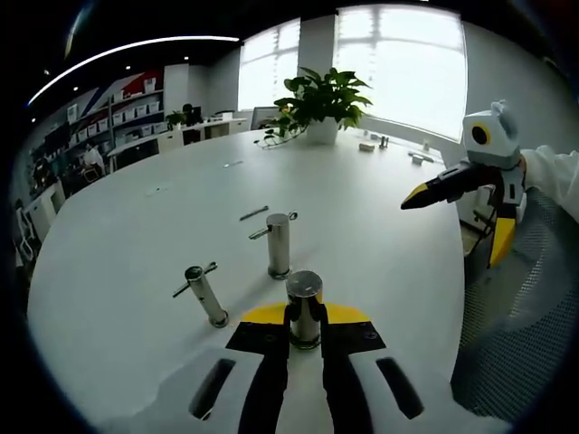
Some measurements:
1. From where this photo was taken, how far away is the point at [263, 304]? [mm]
160 millimetres, roughly.
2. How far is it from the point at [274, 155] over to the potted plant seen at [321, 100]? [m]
Somewhere around 0.326 metres.
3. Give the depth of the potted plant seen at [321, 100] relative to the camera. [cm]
66.2 centimetres, roughly.
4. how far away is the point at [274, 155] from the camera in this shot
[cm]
Close to 59.2 centimetres.
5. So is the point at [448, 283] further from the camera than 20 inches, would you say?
no
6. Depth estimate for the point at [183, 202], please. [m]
It's about 0.312 metres away.
